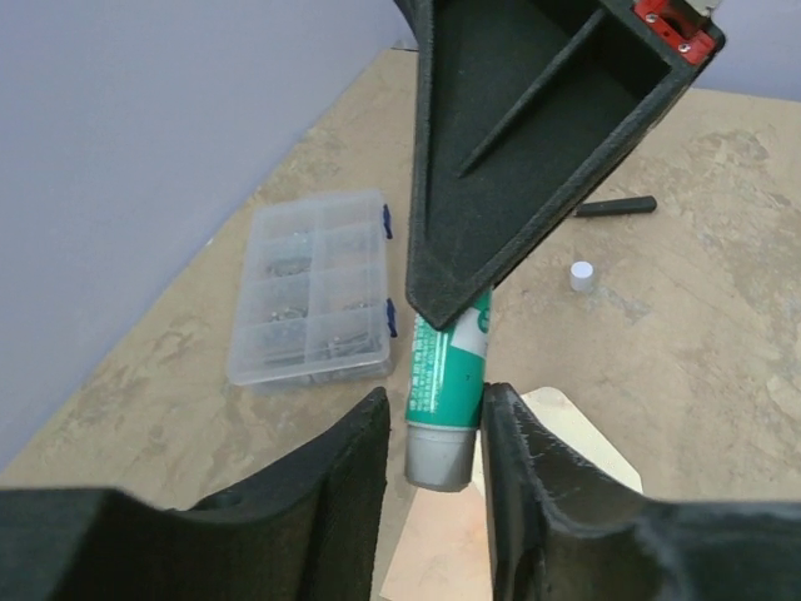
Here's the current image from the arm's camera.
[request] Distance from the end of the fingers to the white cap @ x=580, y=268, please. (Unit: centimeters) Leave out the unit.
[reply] 36.0
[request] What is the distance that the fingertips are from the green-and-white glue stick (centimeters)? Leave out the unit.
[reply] 2.3
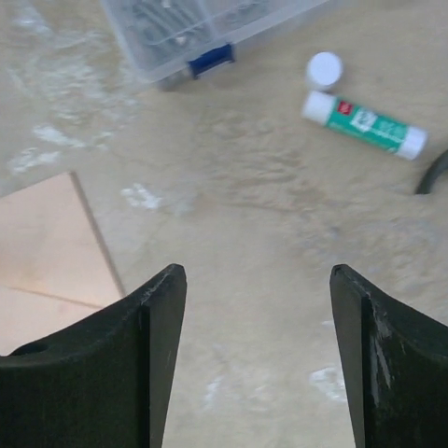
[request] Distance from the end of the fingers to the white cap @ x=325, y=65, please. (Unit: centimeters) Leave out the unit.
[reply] 15.7
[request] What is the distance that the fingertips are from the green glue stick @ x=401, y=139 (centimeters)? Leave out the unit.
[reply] 15.0
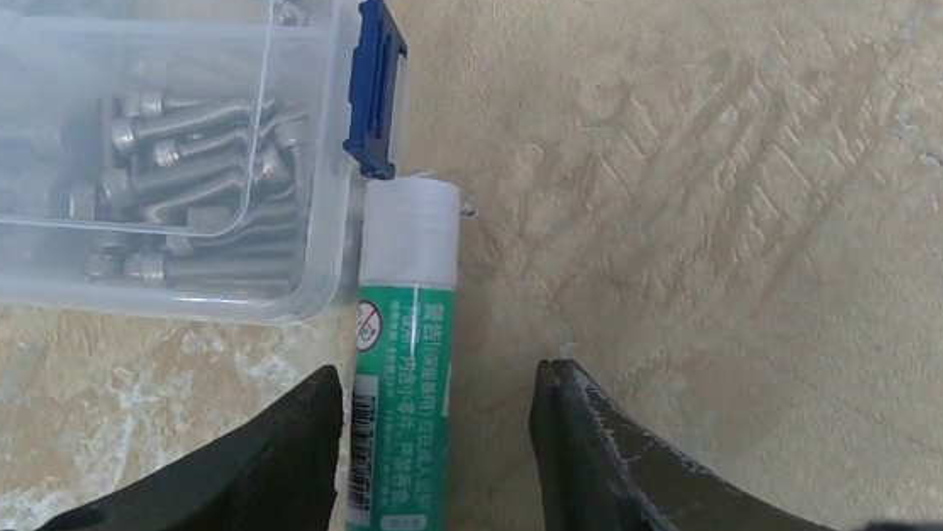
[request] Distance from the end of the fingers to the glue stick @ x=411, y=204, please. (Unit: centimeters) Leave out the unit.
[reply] 3.7
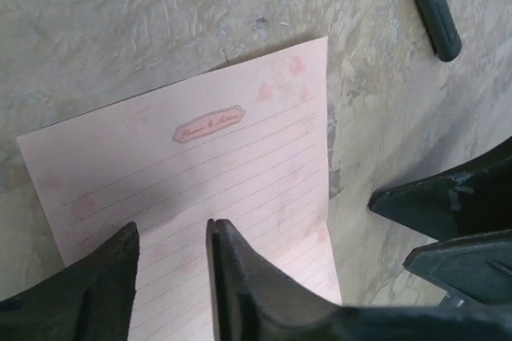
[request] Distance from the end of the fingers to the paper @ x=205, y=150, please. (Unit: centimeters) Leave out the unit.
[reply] 3.4
